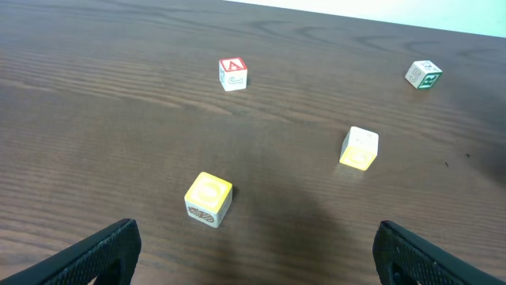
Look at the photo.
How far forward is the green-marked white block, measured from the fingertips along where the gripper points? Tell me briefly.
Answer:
304 millimeters from the fingertips.
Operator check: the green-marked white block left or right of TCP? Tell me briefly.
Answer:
right
